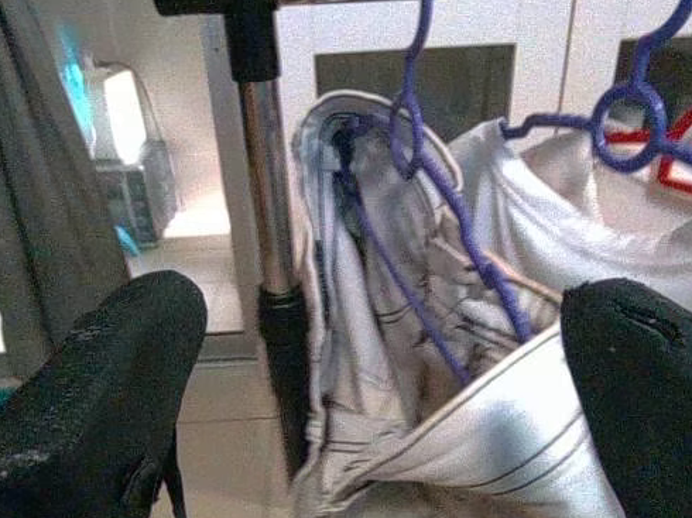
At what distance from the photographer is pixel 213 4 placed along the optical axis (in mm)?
257

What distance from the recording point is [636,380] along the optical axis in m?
0.079

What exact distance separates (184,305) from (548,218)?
27.9cm

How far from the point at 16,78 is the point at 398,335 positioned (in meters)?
0.772

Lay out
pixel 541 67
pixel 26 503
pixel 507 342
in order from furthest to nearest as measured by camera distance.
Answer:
pixel 541 67
pixel 507 342
pixel 26 503

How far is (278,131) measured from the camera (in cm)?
29.1

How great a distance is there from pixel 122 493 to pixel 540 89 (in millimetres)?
714

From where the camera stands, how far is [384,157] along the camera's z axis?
0.344 meters

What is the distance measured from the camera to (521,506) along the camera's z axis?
0.718 feet

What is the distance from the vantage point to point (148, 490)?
7.4cm

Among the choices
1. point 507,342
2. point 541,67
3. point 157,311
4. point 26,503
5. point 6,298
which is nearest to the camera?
point 26,503

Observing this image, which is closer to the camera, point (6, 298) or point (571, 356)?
point (571, 356)

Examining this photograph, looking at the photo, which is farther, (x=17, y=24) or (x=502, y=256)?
(x=17, y=24)

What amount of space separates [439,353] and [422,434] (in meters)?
0.108

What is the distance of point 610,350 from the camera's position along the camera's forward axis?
8.5 centimetres

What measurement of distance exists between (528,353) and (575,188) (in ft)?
0.567

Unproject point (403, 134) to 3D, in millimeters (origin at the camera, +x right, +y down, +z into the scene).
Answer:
(33, -71, 329)

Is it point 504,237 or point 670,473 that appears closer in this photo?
point 670,473

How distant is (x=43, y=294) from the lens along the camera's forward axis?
3.326ft

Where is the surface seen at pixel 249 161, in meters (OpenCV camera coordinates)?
(-0.050, -0.051, 0.301)

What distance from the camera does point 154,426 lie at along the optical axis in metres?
0.077

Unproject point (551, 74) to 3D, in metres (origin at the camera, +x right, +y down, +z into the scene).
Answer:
(0.244, -0.220, 0.682)

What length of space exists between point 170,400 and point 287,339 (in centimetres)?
25.3
